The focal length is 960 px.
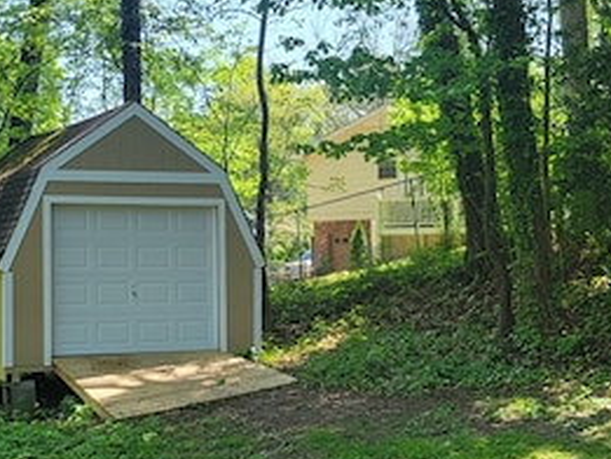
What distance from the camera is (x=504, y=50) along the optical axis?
977 cm

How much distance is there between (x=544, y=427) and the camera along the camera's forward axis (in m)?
6.71

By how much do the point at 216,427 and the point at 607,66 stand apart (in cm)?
491

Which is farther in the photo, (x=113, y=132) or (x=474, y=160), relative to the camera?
(x=474, y=160)

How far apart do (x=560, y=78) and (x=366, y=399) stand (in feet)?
12.9

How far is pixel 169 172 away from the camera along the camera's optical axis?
34.5 feet

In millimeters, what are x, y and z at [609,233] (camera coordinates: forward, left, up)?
(9349, -2910, -39)

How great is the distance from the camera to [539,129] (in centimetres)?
1006

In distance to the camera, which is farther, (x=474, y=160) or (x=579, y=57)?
(x=474, y=160)

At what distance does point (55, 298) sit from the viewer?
996 centimetres

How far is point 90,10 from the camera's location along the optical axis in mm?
15058

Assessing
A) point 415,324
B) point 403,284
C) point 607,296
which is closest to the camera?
point 607,296

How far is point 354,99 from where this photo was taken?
392 inches

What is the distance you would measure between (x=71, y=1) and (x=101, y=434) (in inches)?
360

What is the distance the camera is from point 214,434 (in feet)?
24.3

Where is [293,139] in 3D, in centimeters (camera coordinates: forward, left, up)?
(3293, 41, 305)

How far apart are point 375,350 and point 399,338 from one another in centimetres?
67

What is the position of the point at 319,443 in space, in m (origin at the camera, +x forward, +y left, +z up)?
(6.73, -0.10, -1.51)

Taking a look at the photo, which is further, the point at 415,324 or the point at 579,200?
the point at 415,324

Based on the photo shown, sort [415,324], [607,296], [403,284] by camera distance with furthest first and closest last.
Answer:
[403,284], [415,324], [607,296]

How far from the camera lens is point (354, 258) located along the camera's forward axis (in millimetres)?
21668

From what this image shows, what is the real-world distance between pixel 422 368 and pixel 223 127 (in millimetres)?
11131

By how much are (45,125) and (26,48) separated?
164 cm
